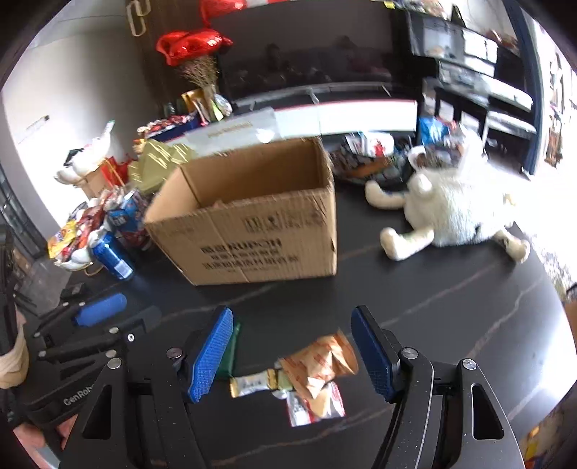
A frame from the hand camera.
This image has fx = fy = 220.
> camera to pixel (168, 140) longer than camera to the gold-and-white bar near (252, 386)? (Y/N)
Y
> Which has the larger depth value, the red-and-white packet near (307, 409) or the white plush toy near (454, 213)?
The white plush toy
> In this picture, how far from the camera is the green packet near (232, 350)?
26.1 cm
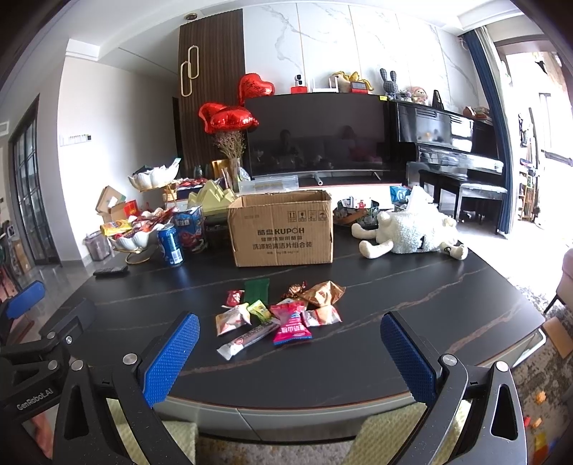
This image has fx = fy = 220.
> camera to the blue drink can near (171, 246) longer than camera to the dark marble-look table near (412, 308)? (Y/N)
Y
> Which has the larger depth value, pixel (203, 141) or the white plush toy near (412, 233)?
Pixel (203, 141)
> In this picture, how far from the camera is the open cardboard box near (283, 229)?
48.2 cm
